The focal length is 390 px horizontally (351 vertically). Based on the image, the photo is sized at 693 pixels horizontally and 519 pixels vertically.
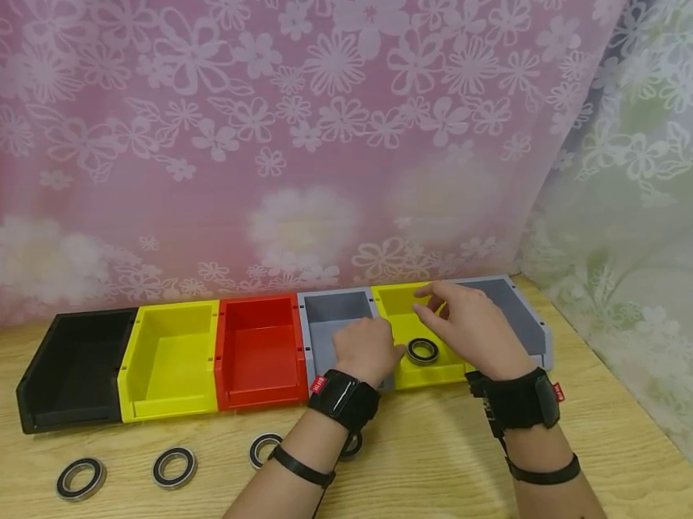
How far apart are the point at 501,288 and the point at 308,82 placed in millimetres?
474

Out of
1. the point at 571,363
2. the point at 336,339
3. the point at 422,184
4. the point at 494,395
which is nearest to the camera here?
the point at 494,395

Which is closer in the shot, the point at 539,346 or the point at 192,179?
the point at 192,179

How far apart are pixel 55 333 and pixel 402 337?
52.0cm

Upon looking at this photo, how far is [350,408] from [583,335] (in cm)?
48.8

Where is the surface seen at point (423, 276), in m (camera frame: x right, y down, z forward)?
(0.139, 0.035, 0.707)

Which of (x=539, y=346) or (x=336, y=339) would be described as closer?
(x=336, y=339)

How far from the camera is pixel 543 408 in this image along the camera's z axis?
372 mm

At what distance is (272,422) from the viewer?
531mm

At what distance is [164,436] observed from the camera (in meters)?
0.51

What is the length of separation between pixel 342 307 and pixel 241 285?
0.18 meters

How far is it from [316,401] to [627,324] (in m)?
0.49

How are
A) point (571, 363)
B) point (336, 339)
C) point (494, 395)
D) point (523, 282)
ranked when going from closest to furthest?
1. point (494, 395)
2. point (336, 339)
3. point (571, 363)
4. point (523, 282)

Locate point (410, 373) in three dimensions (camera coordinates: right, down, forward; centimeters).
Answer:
(9.1, 18.2, 55.8)

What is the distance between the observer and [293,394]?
53.7 centimetres

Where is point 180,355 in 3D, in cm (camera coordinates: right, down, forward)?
(-26.9, 17.1, 61.2)

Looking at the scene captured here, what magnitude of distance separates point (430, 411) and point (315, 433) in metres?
0.23

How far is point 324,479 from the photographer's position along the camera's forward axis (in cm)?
38.2

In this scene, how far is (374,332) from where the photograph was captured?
1.575 feet

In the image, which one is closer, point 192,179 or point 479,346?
point 479,346

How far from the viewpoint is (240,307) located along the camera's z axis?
614 mm

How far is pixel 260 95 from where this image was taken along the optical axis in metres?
0.45

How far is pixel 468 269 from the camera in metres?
0.71
